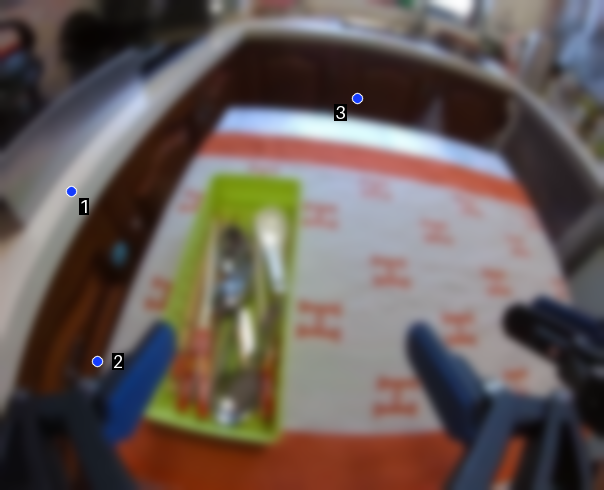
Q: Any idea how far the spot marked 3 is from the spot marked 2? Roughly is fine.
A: 1111 mm
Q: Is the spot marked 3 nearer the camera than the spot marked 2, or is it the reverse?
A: the spot marked 2
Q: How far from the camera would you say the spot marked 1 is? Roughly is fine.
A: 258 mm
